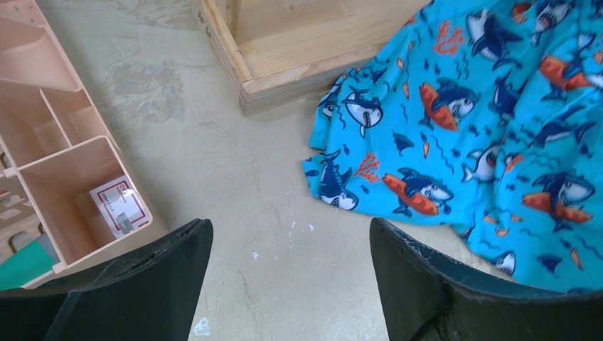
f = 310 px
[INFO] distance from camera to the spot at (x=486, y=227): 15.5 in
[INFO] the spot at (x=294, y=285) depth estimate: 13.0 in
[INFO] measured depth of the spot at (x=523, y=121): 14.2 in
[INFO] lens-to-spot at (x=563, y=122) distance: 13.3 in
[INFO] the spot at (x=302, y=172) → the spot at (x=414, y=209) length: 5.7 in
